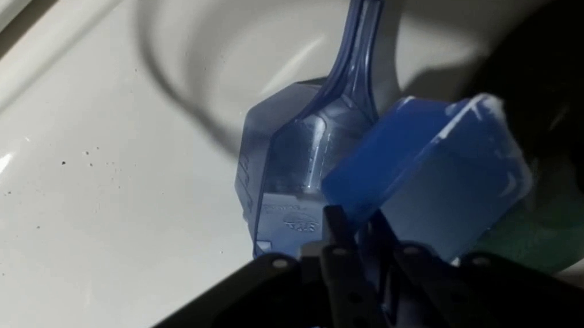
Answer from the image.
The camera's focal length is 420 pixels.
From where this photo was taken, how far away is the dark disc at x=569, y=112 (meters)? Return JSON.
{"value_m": 0.317}
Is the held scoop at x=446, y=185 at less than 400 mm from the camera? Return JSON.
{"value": true}
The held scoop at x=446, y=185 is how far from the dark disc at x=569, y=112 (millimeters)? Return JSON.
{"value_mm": 213}
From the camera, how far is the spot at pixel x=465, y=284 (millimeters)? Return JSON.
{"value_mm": 104}
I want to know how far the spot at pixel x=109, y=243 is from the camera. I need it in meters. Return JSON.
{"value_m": 0.243}
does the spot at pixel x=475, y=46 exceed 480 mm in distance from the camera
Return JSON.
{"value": false}
